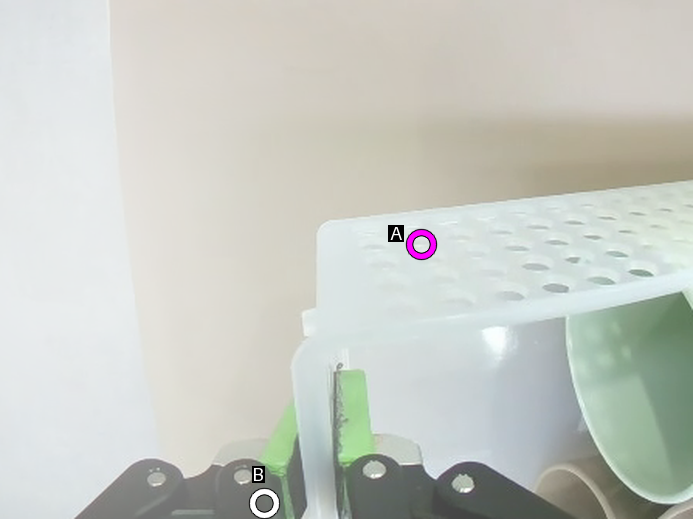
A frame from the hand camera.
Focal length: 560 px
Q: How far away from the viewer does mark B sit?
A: 9.6 centimetres
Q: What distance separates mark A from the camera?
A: 14.3 centimetres
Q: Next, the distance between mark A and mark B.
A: 7.6 centimetres
